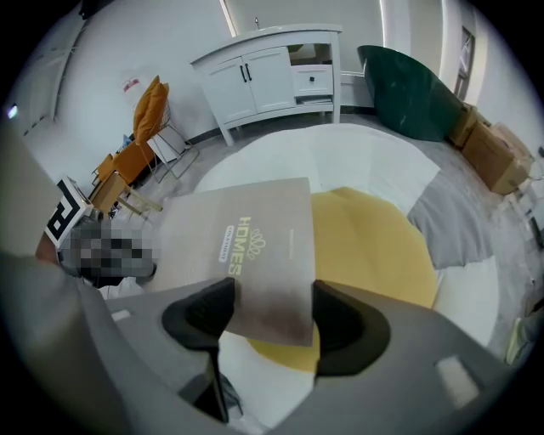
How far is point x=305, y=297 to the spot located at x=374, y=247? The Euclidean distance from point x=305, y=297 to the spot located at x=374, y=247 measures 16.4 centimetres.
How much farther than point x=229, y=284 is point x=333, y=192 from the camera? The range offset of point x=333, y=192 beyond point x=229, y=284 is 18.1 centimetres.
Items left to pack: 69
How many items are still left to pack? There are 69 items left to pack.
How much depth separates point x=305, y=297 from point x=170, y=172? The front-to-back separation from point x=305, y=297 back to point x=170, y=172 is 102.3 centimetres.
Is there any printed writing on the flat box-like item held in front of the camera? Yes, there is.
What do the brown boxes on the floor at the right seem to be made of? Cardboard
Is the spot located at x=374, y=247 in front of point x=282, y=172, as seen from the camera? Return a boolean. True
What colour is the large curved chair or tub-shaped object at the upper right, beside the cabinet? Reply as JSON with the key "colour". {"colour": "green"}
